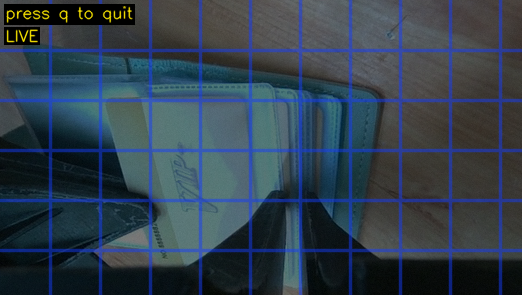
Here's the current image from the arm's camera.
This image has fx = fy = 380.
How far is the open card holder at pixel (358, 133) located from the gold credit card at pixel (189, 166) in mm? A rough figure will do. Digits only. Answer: 68
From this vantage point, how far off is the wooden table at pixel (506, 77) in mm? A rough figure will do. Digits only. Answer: 102
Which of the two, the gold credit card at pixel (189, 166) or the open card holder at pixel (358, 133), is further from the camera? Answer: gold credit card
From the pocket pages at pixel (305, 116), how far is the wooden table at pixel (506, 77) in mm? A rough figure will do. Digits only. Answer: 63
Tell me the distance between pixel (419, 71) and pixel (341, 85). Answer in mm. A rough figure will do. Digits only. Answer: 27
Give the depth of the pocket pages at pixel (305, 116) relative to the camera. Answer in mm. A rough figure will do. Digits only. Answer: 133
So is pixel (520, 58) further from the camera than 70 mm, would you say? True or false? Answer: true
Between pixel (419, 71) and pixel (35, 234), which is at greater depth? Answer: pixel (35, 234)
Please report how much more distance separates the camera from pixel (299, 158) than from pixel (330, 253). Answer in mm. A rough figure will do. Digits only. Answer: 59
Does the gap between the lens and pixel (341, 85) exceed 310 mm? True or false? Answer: false
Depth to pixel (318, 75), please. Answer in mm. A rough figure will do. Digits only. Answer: 137
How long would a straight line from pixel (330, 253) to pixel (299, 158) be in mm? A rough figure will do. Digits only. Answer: 62
